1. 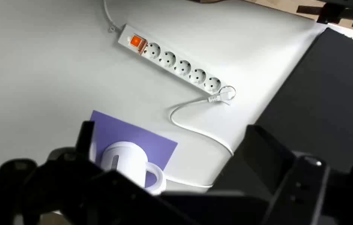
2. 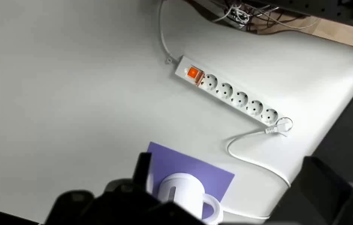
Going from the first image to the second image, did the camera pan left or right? Left
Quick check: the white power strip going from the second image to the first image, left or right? Left
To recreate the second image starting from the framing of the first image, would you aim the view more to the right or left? Left
